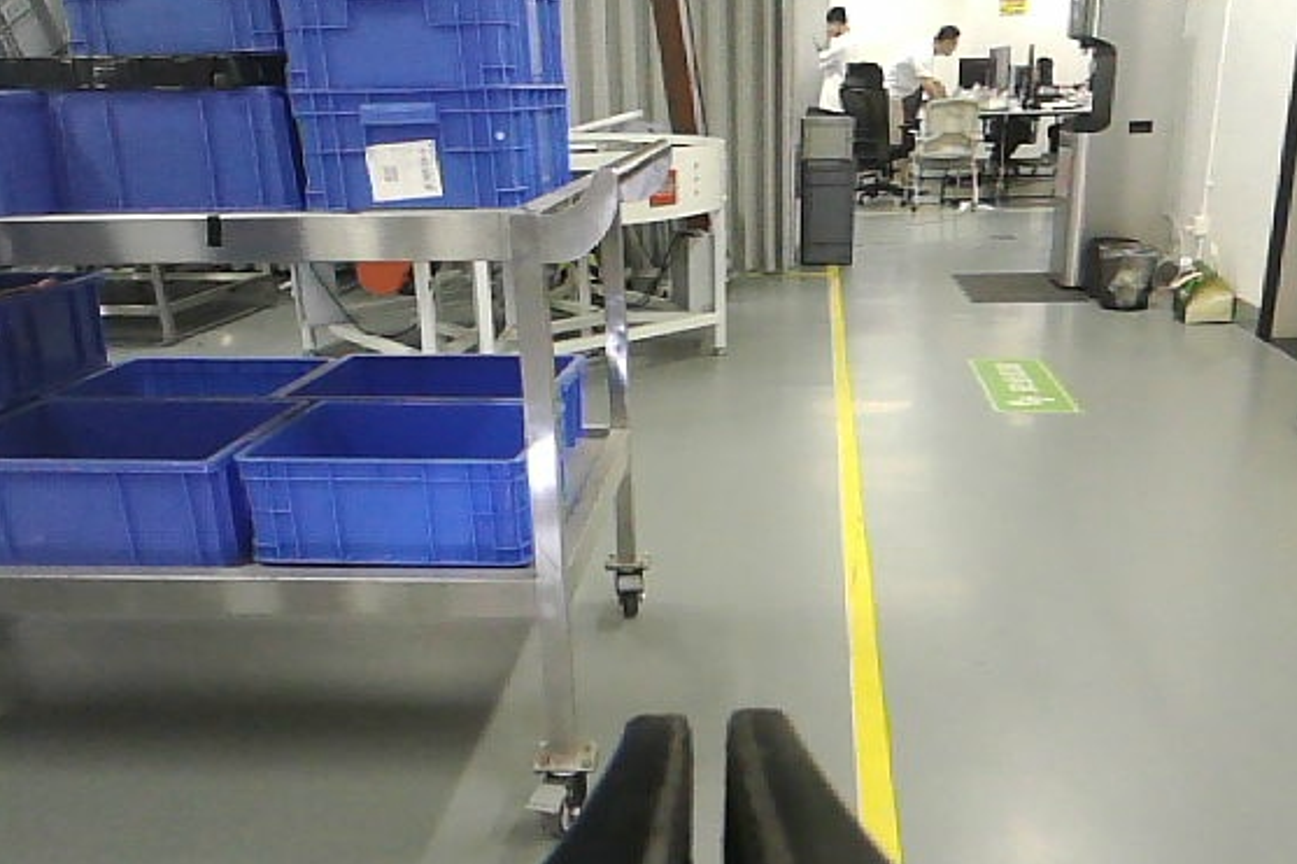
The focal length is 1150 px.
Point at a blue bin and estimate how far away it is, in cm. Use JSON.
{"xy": [357, 483], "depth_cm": 162.3}
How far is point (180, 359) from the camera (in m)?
2.168
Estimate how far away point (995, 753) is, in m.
1.860
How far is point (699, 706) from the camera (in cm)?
201.3
